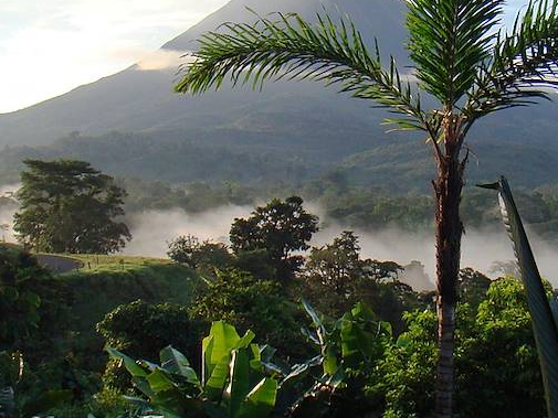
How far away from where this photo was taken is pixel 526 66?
14.9 ft

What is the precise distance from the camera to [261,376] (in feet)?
21.8

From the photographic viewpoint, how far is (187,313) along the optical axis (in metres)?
14.3

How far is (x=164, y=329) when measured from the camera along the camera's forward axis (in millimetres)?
13176

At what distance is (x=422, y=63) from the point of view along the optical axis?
15.2 ft

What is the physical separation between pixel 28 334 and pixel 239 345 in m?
5.13

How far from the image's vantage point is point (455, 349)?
5794 mm

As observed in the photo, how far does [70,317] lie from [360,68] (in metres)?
14.9

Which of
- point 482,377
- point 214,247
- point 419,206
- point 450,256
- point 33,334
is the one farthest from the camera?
point 419,206

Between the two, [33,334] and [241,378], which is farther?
[33,334]

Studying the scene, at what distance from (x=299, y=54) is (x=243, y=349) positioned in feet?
8.63

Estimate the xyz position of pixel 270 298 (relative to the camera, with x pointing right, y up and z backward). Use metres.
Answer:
(-0.13, -1.41, -12.92)

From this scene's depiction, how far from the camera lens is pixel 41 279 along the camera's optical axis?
1557 centimetres

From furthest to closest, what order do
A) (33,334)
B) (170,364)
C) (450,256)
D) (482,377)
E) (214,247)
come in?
(214,247), (33,334), (170,364), (482,377), (450,256)

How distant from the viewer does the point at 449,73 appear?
4549 millimetres

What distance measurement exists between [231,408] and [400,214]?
217 feet

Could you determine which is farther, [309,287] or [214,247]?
[214,247]

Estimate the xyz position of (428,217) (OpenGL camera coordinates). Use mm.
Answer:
(13368, -783, -72224)

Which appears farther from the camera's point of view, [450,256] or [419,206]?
[419,206]

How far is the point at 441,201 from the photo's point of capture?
4511mm

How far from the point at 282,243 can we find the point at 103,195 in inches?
674

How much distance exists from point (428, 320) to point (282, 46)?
2.38 m

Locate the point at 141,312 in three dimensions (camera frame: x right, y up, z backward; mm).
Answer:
(-2209, -1682, -13438)
